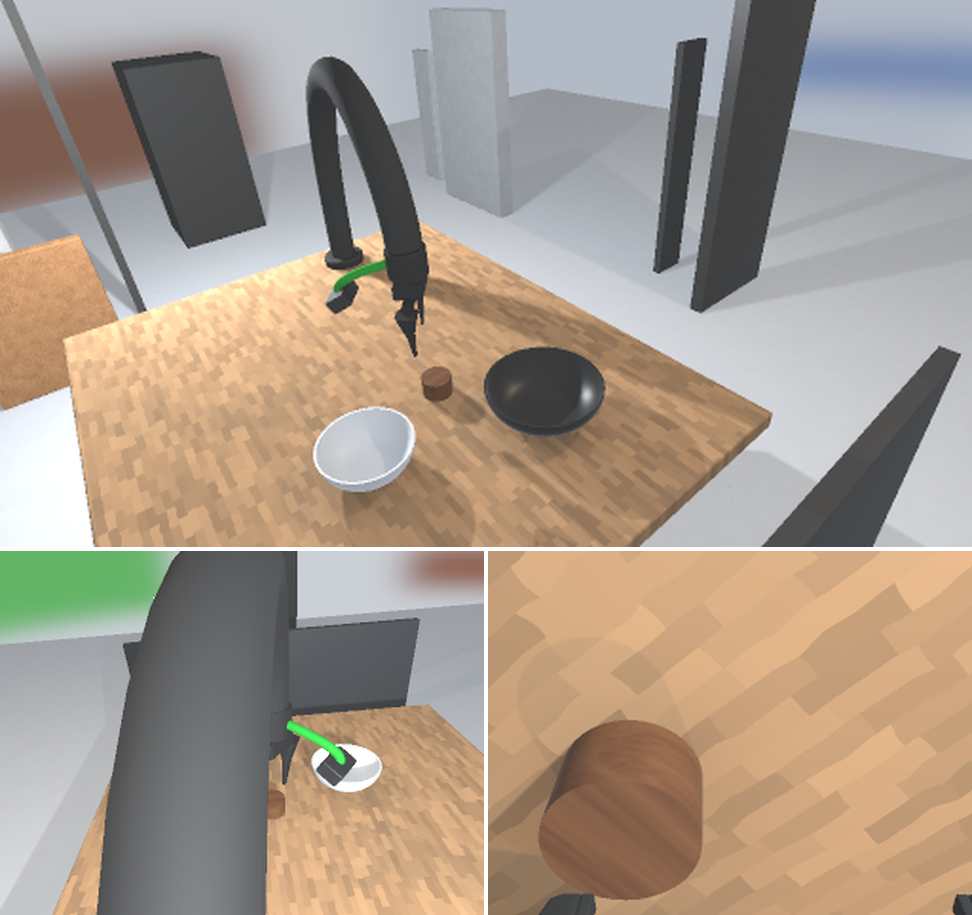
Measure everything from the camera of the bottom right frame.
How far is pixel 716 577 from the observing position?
160 millimetres

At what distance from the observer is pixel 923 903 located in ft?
0.790

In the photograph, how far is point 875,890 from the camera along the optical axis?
23.5 centimetres

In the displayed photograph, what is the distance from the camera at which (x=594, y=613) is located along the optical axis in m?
0.164

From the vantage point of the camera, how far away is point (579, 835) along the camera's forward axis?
0.171 meters

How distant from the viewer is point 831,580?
0.530ft

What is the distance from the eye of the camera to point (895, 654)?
0.176 metres

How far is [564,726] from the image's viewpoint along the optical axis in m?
0.186

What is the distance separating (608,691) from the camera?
179mm
